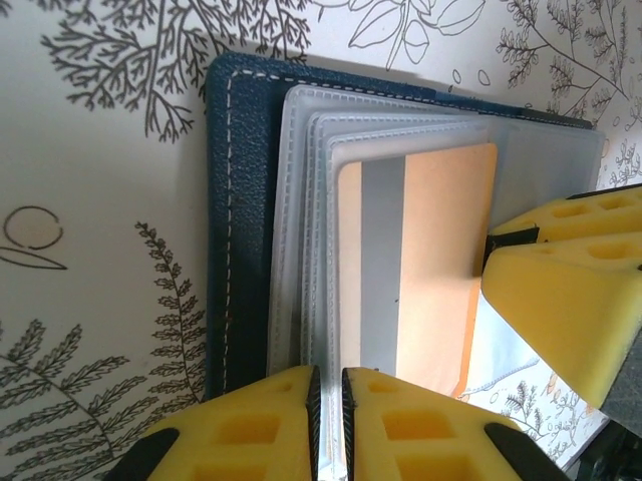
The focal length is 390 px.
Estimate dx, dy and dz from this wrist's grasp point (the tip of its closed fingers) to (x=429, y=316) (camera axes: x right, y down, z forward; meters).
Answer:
(0.028, -0.013, 0.018)

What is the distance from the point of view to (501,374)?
161 millimetres

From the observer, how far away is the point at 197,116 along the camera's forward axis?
0.236ft

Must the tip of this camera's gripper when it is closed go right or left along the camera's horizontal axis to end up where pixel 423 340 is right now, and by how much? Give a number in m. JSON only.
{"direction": "right", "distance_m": 0.027}

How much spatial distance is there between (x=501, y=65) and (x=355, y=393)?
107mm

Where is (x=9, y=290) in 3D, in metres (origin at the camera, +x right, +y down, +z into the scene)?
(-0.050, 0.008, 0.062)

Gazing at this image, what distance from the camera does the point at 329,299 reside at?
88 mm

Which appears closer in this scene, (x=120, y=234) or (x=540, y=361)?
(x=120, y=234)

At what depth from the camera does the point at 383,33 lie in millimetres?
91

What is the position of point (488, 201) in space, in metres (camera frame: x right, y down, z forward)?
(0.048, -0.011, 0.114)

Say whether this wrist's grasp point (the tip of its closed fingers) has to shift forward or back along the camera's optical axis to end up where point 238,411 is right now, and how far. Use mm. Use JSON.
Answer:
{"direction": "back", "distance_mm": 23}

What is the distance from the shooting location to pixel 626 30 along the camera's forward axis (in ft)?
0.539

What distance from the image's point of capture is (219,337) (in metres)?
0.083

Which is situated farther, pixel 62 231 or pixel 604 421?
pixel 604 421

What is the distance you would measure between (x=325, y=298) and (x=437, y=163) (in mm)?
43

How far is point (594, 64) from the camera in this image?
0.511 ft

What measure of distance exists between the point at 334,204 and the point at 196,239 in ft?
0.095

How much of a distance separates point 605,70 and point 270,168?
0.164 m

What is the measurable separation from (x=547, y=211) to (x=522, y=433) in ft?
0.285

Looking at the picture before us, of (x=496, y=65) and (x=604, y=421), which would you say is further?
(x=604, y=421)

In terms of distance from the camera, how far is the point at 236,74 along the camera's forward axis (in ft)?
0.229

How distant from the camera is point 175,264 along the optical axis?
7.7 cm

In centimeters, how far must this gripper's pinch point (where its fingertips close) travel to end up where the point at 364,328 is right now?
1.6

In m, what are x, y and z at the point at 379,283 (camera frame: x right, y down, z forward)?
(0.014, 0.010, 0.096)

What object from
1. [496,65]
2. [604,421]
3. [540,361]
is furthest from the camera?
[604,421]

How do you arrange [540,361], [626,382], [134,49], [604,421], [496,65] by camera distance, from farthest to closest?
[604,421] > [540,361] > [496,65] > [626,382] > [134,49]

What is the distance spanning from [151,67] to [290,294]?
51 mm
